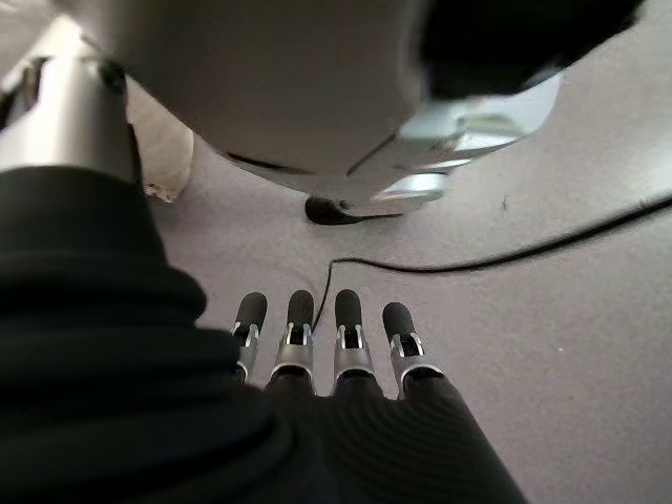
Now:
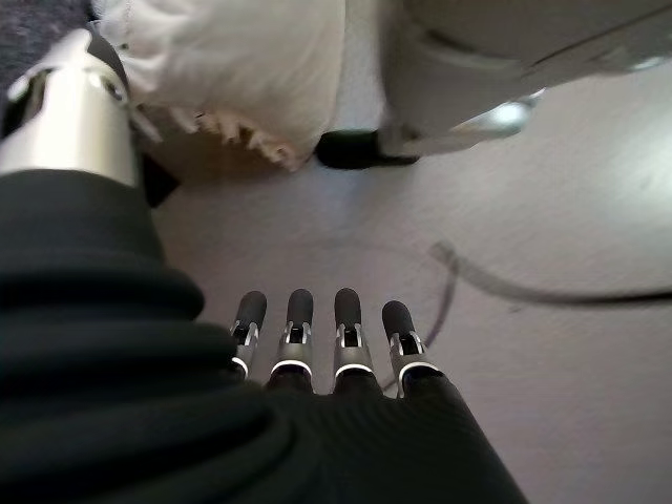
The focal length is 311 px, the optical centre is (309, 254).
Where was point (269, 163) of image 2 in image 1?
[146, 198]
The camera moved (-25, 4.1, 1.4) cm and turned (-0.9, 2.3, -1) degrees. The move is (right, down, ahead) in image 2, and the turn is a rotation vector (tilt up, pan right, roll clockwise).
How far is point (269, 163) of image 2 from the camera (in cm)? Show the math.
Match in image 1: (146, 198)
Lens distortion: small
Without the rotation = (146, 198) rotated by (0.9, -2.3, 1) degrees = (130, 189)
Shift in x = 130 - 269 = -139 px
Pixels from centre = 130 - 309 = -179 px
Depth = (focal length * move right - pixels from centre * move ahead) / shift = (311 * (-25) - (-179) * 1.4) / (-139) = (-7775 - (-250.6)) / (-139) = -7524.4 / (-139) = 54.1 cm
